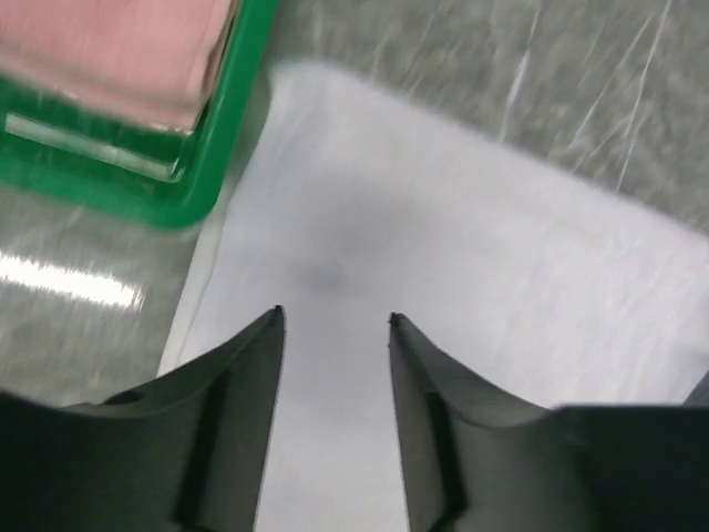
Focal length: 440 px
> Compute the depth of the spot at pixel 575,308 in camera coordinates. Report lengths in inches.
12.8 in
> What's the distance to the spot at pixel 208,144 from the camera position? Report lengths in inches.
6.5 in
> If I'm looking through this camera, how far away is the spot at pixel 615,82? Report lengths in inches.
11.2 in
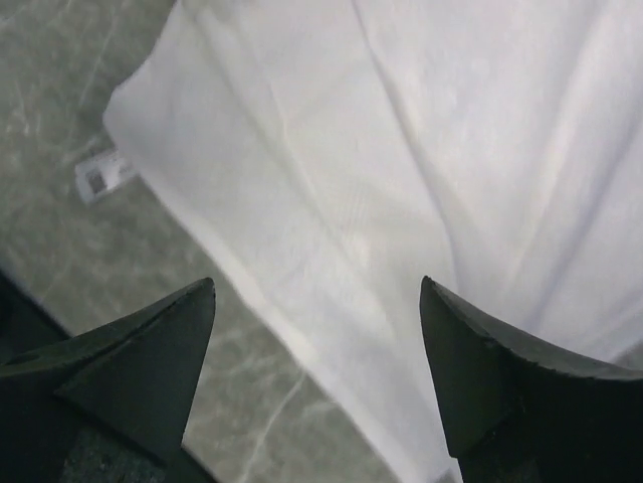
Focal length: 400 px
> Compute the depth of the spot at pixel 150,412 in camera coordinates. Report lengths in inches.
3.8 in
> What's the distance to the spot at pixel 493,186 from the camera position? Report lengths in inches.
10.5 in
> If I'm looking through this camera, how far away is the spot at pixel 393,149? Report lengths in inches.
11.0 in
